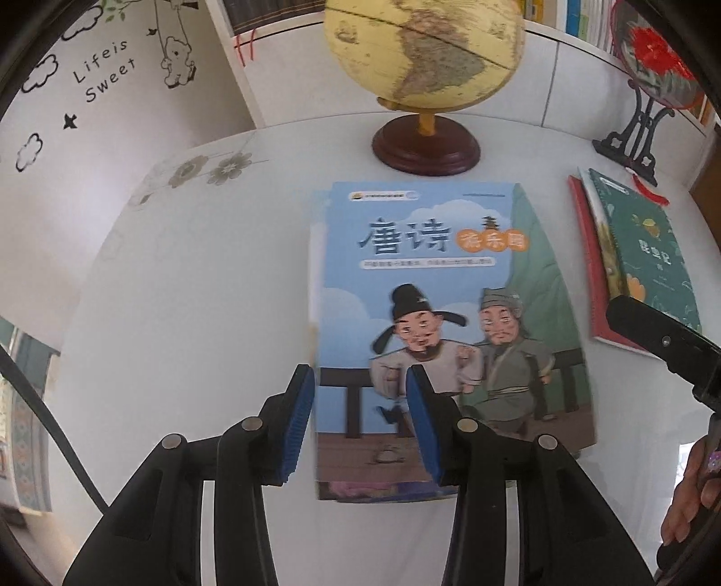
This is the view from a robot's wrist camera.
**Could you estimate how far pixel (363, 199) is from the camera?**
About 20.9 cm.

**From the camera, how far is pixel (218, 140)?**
About 42.2 cm.

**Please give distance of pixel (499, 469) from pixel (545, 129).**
About 51.4 cm.

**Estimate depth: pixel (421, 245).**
About 18.4 cm.

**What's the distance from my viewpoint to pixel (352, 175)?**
About 30.1 cm.

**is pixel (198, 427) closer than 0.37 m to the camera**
Yes.

